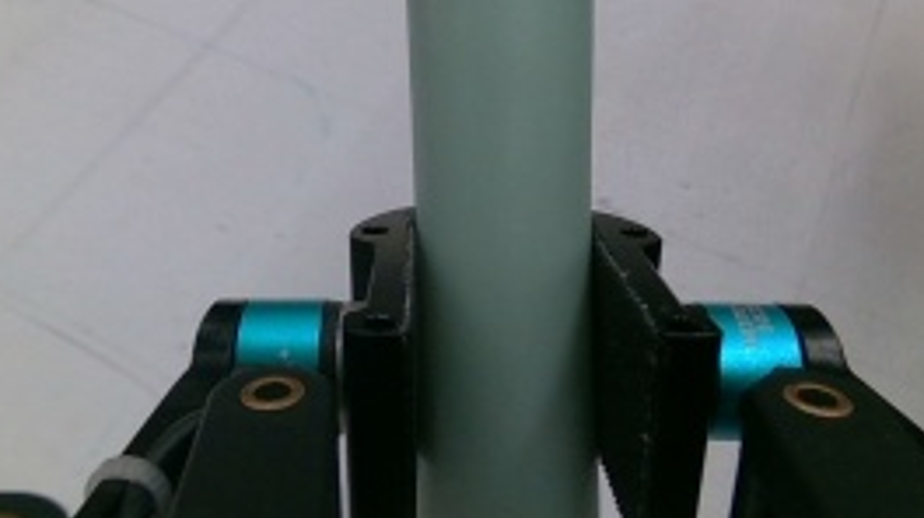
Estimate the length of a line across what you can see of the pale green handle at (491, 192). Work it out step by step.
True span: about 2.1 cm
Edge pixels: (419, 193), (591, 191)
Span in pixels = sqrt((591 - 419)^2 + (193 - 191)^2) = 172 px
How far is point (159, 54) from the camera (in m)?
0.322
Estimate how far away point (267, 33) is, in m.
0.331
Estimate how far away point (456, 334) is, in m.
0.092
